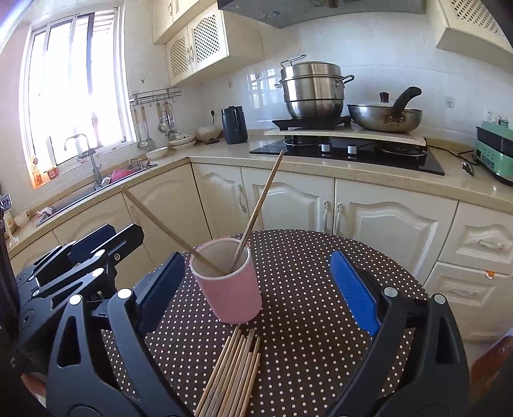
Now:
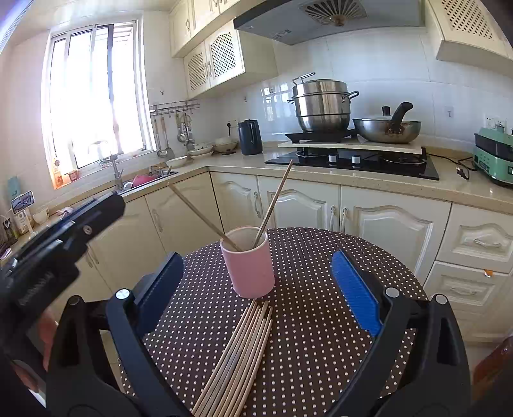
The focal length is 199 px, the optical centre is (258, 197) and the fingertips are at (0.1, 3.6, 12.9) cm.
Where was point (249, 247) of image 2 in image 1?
[228, 269]
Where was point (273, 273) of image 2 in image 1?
[259, 292]
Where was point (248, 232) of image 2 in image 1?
[227, 245]
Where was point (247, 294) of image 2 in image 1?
[229, 320]
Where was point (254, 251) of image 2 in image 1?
[234, 275]
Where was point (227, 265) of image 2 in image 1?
[203, 291]
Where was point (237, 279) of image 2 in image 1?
[216, 306]
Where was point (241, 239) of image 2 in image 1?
[218, 256]
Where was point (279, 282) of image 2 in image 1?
[267, 303]
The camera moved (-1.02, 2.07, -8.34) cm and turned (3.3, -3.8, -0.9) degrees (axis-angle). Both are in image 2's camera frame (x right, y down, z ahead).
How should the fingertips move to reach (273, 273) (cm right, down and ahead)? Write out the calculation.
In image 1: (259, 292)
Lens distortion: too large to triangulate
Depth ≈ 34.3 cm
Right of the camera ≈ 2.7 cm
Down from the camera ≈ 13.9 cm
Offset = (right, down, depth) - fingertips = (2.7, 13.9, 34.3) - (0.1, 3.6, 12.9) = (2.6, 10.3, 21.4) cm
Would the fingertips close on that exact spot? no
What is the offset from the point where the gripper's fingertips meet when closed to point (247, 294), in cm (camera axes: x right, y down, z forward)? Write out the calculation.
In image 1: (229, 320)
Lens distortion: too large to triangulate
Depth ≈ 32.6 cm
Right of the camera ≈ -2.0 cm
Down from the camera ≈ 17.4 cm
Offset = (right, down, depth) - fingertips = (-2.0, 17.4, 32.6) - (0.1, 3.6, 12.9) = (-2.1, 13.8, 19.7) cm
Would the fingertips close on that exact spot? no
